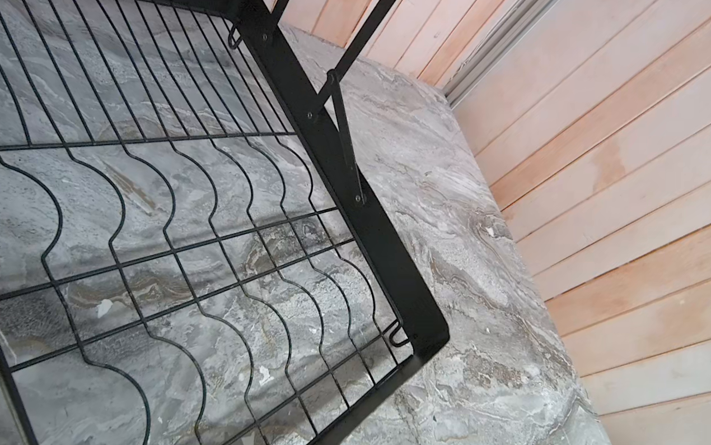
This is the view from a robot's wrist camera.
Find the depth of the point at <222, 321>. No need to be exact.
27 cm
Say how far the point at <63, 50> is from the point at <420, 435>. No need to be exact.
44 cm
Distance of the point at <440, 118> from the lens? No need to be exact.
73 cm
Please report how much more distance separates the camera from the point at <373, 101> than from the point at <63, 50>. No need to be exact.
28 cm
Depth of the point at <508, 299> from the viewer? No need to be exact.
56 cm
Is the gap between the camera and the point at <420, 435> smaller than 60 cm?
Yes
Say whether the point at <593, 318> is located less than 28 cm from the camera that shot this.
No
